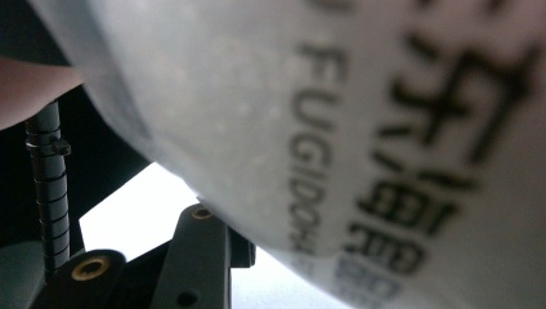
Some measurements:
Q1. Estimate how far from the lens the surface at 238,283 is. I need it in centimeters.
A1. 22.0 centimeters

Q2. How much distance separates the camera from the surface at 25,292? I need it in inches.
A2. 7.1 inches

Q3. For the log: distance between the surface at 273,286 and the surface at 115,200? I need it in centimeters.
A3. 24.6 centimeters

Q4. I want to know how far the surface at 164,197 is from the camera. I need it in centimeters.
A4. 32.1 centimeters

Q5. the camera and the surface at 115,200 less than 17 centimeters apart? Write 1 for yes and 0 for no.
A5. 0

